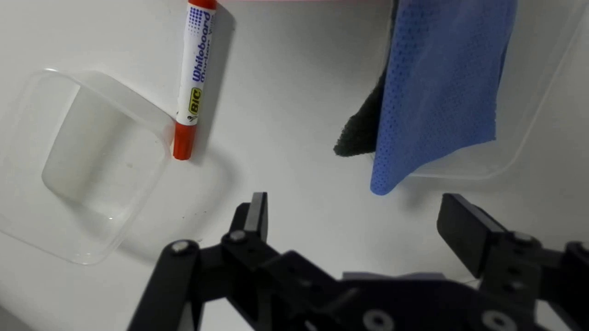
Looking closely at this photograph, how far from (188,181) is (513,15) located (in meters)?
0.301

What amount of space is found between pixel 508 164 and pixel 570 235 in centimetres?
13.0

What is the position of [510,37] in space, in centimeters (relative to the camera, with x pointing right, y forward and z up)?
(16.6, 26.2, 10.2)

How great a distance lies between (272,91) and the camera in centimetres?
28.2

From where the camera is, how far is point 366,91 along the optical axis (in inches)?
11.11

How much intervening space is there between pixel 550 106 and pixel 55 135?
43.4 centimetres

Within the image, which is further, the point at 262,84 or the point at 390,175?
the point at 262,84

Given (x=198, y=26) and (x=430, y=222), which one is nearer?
(x=198, y=26)

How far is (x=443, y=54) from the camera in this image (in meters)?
0.206

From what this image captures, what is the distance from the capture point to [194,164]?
1.034 ft

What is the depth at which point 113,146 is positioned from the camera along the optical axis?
305 mm

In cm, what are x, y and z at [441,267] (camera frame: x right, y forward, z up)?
(16.6, 38.5, -11.4)

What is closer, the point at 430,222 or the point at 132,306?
the point at 430,222

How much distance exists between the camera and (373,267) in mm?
383

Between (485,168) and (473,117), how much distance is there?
0.081 m

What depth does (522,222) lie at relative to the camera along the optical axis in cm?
35.5

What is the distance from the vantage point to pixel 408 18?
0.539 feet

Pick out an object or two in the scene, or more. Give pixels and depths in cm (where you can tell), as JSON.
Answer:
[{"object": "clear bowl", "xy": [124, 99]}, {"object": "folded blue cloth", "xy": [441, 92], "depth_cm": 23.0}]
